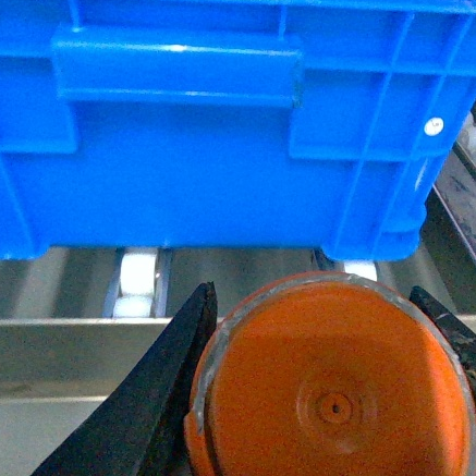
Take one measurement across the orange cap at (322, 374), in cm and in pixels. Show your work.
Actual size ≈ 4.1 cm
Endpoints: (196, 374), (463, 374)
Size in the image = 463 - 196 = 267 px
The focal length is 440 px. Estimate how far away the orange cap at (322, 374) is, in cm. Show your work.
Distance = focal length × actual size / size in the image = 440 × 4.1 / 267 = 6.8 cm
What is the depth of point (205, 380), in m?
0.065
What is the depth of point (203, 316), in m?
0.083
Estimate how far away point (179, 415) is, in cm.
6.5
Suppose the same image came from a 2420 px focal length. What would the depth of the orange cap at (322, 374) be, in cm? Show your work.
Distance = focal length × actual size / size in the image = 2420 × 4.1 / 267 = 37.2 cm
